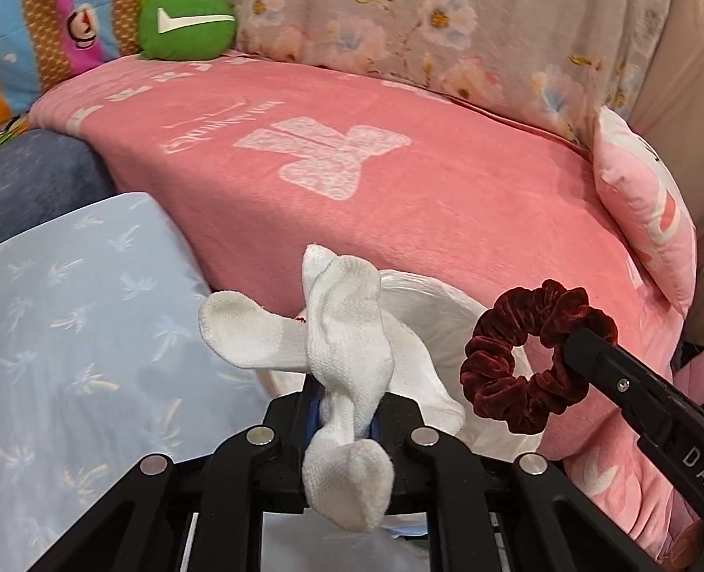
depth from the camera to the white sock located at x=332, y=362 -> 94mm
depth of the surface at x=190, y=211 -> 494mm
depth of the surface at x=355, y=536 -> 212mm
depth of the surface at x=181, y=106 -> 589mm
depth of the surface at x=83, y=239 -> 364mm
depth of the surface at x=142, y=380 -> 265mm
